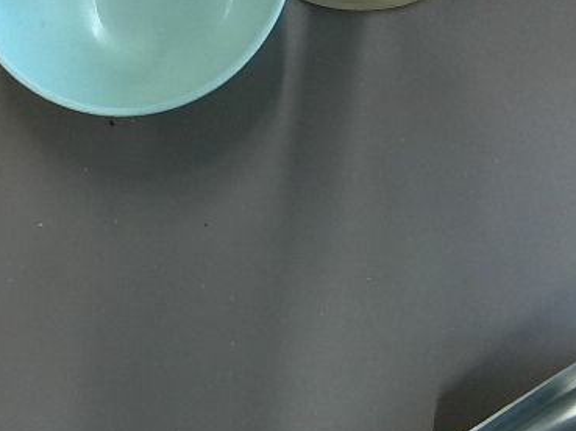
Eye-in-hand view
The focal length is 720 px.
[request] What's the distance to pixel (x=253, y=174) from the camera position in centimetres? Leave out the unit.
[reply] 33.1
[request] distance from camera to pixel (x=281, y=55) in centimetres? Leave out the unit.
[reply] 33.2
[request] For this image, determine the depth of pixel (x=501, y=375). In centimetres, please. Leave out the unit.
[reply] 32.7
[request] From where this photo was taken, how far away is pixel (x=105, y=288) in centimetres? Leave out the unit.
[reply] 33.2
